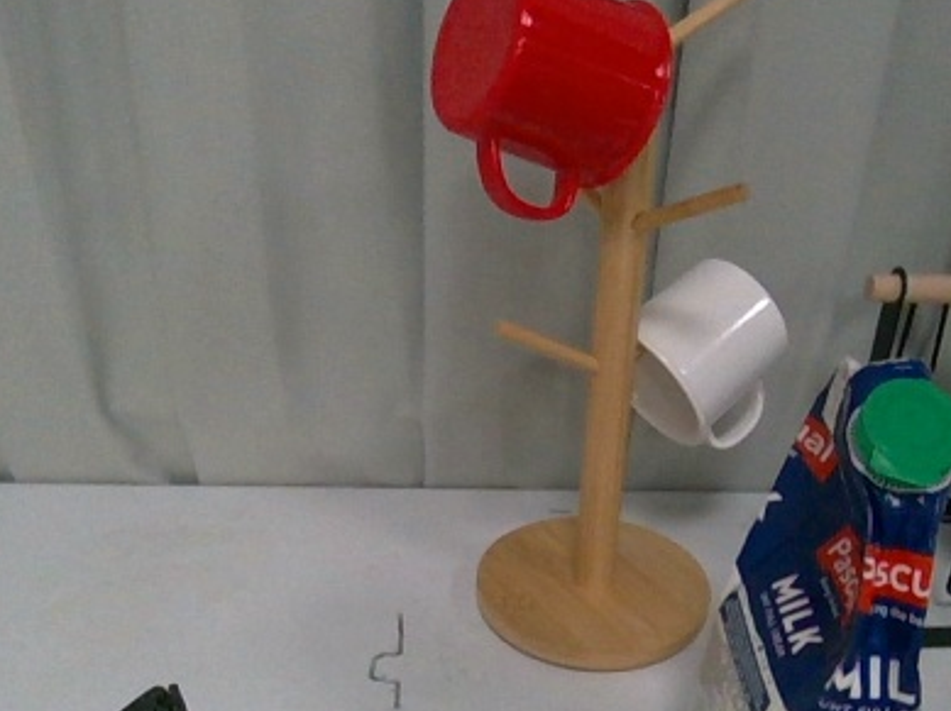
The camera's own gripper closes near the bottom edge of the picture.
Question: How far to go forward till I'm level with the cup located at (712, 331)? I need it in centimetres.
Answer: ~35.7 centimeters

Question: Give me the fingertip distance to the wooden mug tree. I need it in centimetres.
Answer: ~42.0 centimeters

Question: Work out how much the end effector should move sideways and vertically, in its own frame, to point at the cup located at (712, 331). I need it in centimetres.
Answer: right by 10.0 centimeters, then down by 9.5 centimeters

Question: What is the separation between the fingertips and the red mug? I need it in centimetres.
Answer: ~29.5 centimeters

